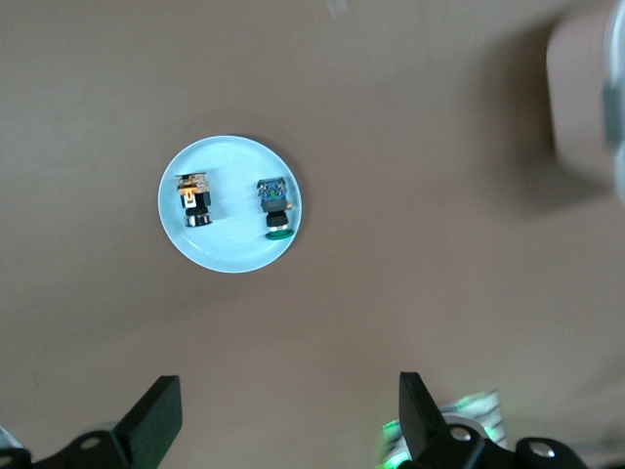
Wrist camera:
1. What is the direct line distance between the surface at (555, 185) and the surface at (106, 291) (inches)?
Approximately 26 inches.
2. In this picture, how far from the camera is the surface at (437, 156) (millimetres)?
Approximately 508 millimetres.
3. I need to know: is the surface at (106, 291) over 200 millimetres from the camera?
Yep.
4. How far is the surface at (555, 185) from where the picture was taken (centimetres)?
Approximately 53 centimetres.
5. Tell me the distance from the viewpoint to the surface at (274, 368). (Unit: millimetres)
Approximately 602 millimetres.
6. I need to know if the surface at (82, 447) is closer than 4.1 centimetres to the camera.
Nope.
